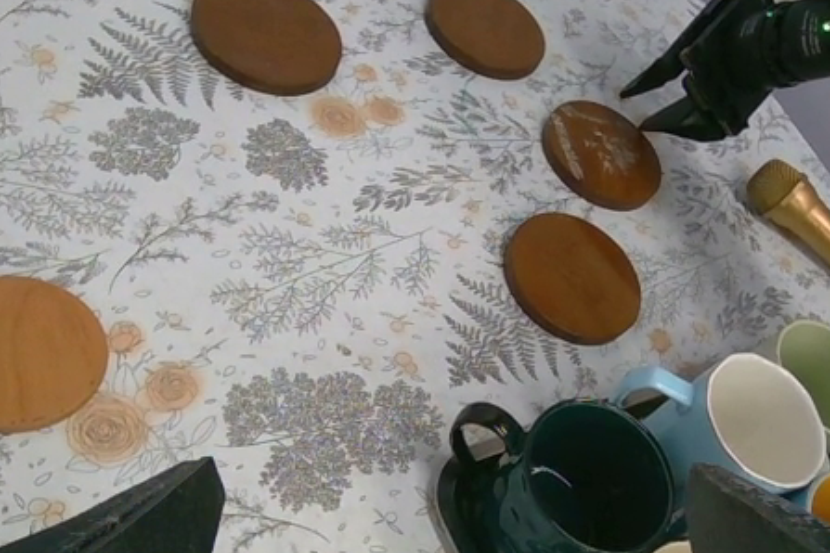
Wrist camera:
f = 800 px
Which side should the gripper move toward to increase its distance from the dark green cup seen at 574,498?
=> left
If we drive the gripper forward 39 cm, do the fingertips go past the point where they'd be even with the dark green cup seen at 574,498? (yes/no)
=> yes
